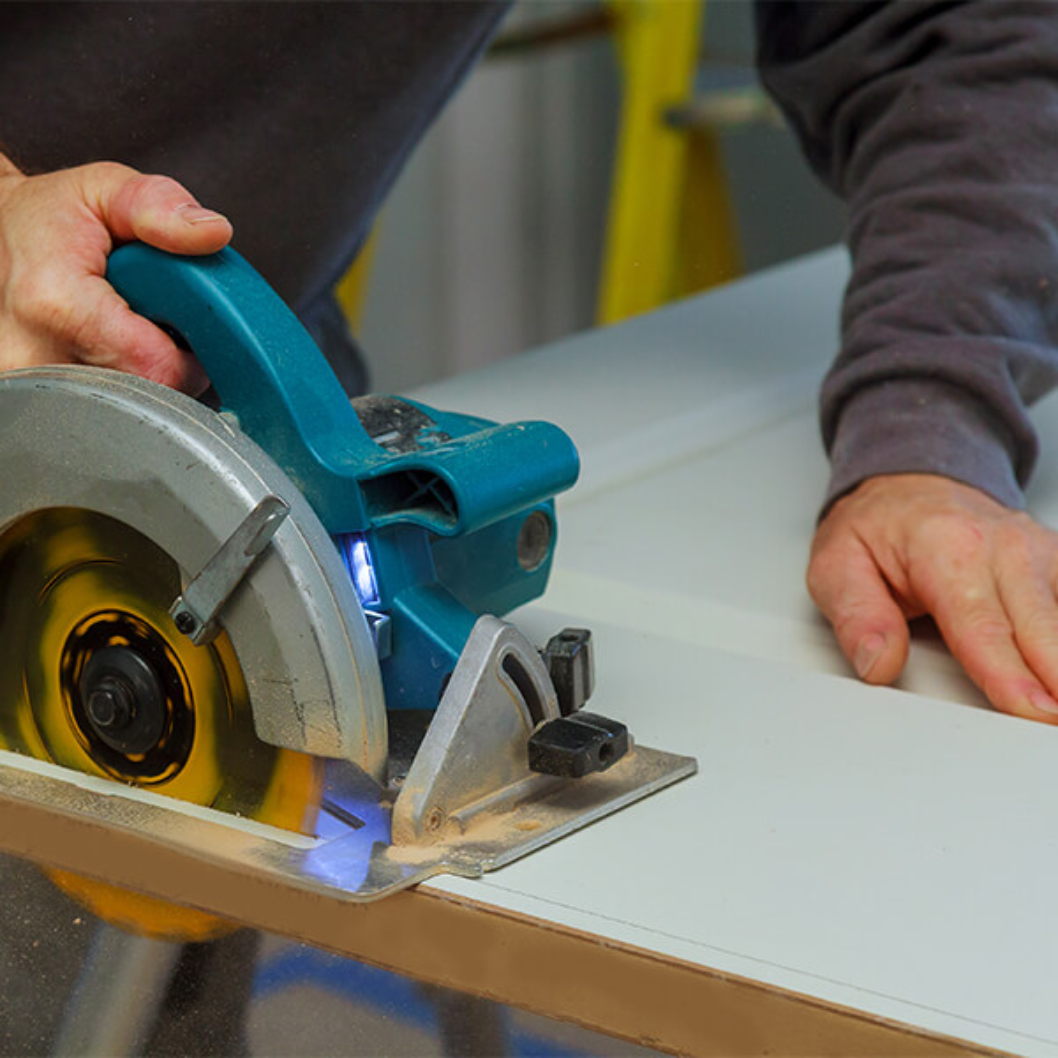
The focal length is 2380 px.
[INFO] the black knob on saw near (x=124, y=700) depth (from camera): 0.942 m.
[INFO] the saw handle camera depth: 0.944 m.
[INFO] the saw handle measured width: 0.039 m.
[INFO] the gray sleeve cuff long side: 0.092 m.
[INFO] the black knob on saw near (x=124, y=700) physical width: 0.044 m.
